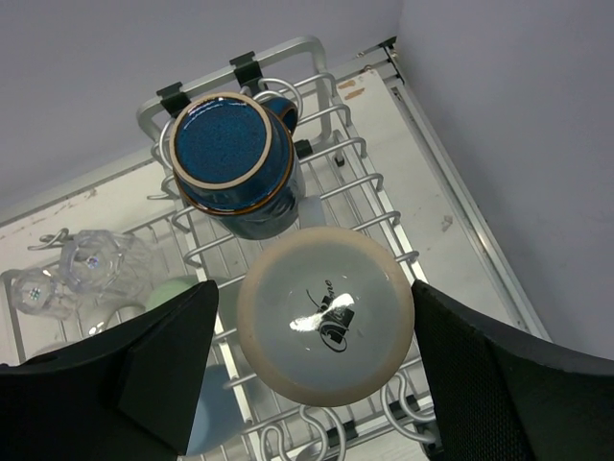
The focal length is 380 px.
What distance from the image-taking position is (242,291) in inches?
5.74

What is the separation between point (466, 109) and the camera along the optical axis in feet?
1.52

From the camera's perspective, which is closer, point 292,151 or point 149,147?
point 292,151

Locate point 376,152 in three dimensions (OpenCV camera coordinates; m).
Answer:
(0.084, -0.114, 0.514)

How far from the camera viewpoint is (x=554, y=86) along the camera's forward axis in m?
0.32

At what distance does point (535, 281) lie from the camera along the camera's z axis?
0.47 m

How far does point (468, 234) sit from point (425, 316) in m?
0.40

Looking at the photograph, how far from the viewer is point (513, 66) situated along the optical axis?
357 millimetres

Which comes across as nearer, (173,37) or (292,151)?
(292,151)

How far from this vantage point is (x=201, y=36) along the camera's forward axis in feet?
1.41

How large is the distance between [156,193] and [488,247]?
0.46 m

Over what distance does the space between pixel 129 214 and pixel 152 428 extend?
1.620ft

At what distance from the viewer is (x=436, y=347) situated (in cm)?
11.3

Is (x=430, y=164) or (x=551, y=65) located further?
(x=430, y=164)

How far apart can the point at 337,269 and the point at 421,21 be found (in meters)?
0.46

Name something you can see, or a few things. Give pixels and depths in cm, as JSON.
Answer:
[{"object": "whitish mug", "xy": [326, 331], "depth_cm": 14.3}, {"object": "dark navy mug", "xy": [230, 154], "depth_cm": 17.7}]

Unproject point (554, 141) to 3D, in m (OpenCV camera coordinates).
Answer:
(0.223, -0.088, 0.346)

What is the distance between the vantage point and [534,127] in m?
0.36
